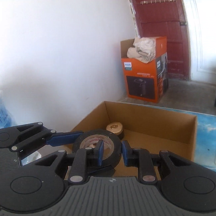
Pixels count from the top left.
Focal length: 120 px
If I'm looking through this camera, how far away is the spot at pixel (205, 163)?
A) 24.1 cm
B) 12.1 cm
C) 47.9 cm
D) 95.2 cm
A
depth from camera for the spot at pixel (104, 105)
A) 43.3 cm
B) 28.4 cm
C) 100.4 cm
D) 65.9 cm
A
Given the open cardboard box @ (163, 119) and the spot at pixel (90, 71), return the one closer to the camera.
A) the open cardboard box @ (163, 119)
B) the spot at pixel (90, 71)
A
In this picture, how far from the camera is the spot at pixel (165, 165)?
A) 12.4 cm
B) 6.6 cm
B
